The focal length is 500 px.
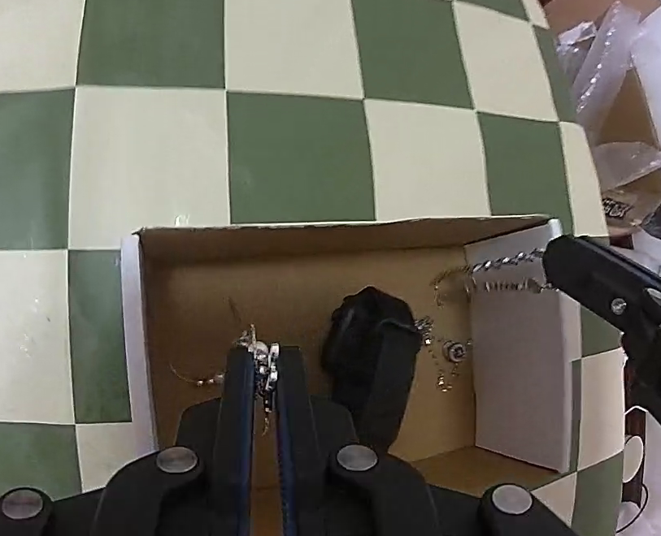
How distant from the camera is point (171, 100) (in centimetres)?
22.2

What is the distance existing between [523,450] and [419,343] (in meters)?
0.086

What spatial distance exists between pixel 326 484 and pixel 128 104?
19.8cm

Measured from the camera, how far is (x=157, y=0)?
222mm

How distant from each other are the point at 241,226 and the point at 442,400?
0.159m

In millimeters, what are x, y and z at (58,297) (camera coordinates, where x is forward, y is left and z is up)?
(197, 119, -15)

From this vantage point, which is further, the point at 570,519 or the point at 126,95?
the point at 570,519

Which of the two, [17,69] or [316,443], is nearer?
[316,443]

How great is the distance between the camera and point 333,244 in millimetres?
210

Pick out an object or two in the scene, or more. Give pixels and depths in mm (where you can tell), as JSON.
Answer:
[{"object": "silver link chain", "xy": [262, 358]}, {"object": "open brown cardboard box", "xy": [305, 281], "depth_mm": 237}]

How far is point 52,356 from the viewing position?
194 millimetres

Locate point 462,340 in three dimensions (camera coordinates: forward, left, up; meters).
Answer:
(0.265, -0.073, -0.040)

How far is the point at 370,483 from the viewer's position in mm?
82

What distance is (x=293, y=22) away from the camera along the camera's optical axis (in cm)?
24.8

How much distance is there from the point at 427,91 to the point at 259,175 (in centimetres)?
11.5

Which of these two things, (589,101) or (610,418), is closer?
(610,418)

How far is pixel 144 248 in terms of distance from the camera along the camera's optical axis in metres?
0.172

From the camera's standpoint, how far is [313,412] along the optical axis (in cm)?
11.2
